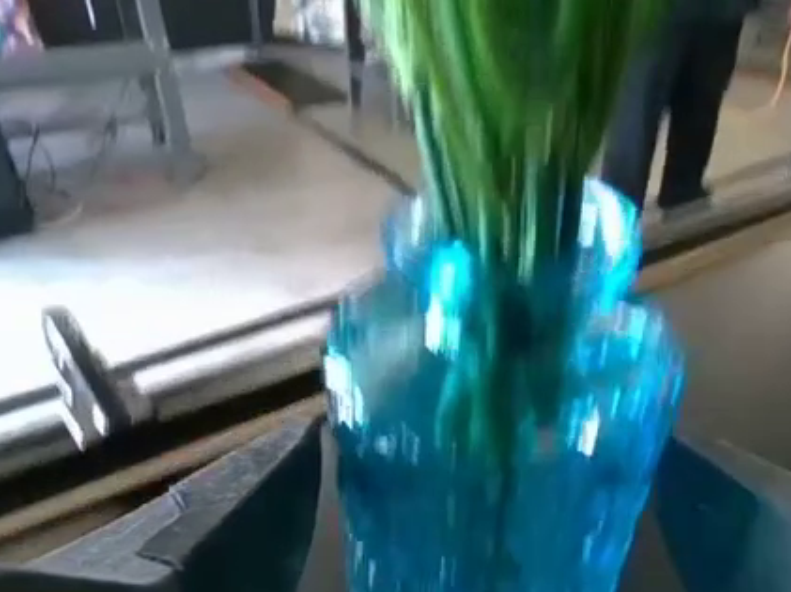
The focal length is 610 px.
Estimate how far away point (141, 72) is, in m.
2.708
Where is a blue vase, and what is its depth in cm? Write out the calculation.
Position in the image: (498, 451)
Opposite edges: (338, 452), (673, 420)
Apparent span = sqrt((673 - 338)^2 + (452 - 420)^2) = 337 px
True span: about 5.0 cm
Depth = focal length * true span / apparent span = 610 * 5.0 / 337 = 9.1 cm
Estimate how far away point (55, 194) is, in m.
2.592
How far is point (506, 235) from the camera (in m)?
0.080
